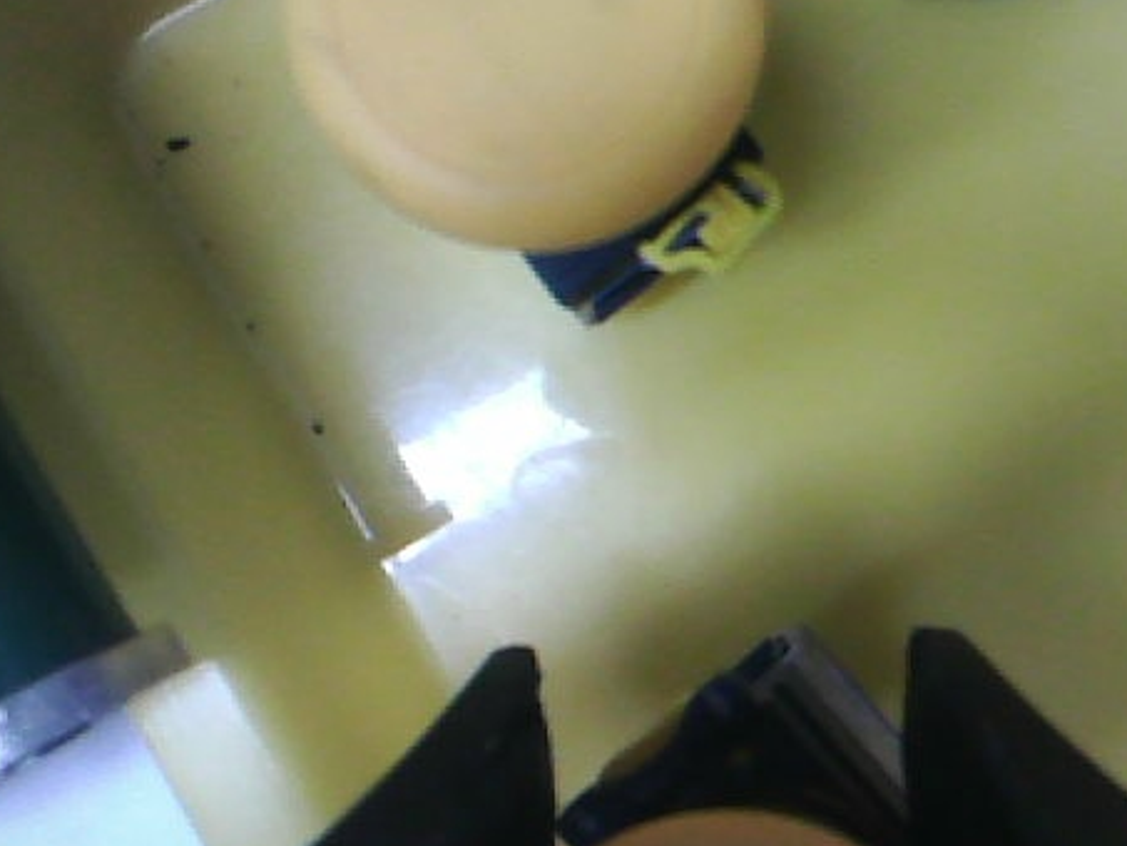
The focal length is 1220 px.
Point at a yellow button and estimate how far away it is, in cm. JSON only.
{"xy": [528, 13], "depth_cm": 9.5}
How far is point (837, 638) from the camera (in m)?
0.17
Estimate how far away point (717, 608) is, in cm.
17.3
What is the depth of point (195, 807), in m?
0.14
